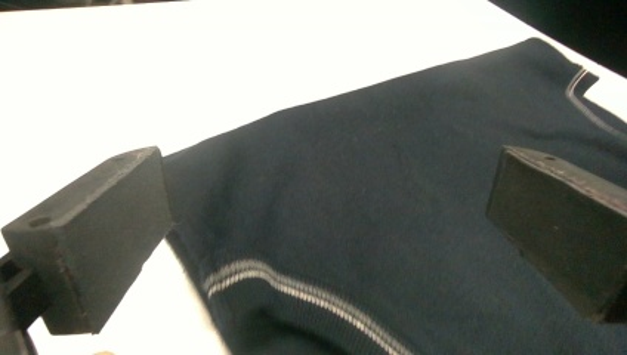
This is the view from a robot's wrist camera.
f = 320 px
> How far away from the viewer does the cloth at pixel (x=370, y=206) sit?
22.7 centimetres from the camera.
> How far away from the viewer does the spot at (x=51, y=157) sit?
20.7 centimetres from the camera.
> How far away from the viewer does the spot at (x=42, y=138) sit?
21.6 centimetres from the camera.
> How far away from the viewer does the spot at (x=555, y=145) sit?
31.9 centimetres from the camera.
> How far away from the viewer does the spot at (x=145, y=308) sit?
16.3 centimetres from the camera.
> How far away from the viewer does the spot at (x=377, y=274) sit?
19.4 centimetres from the camera.
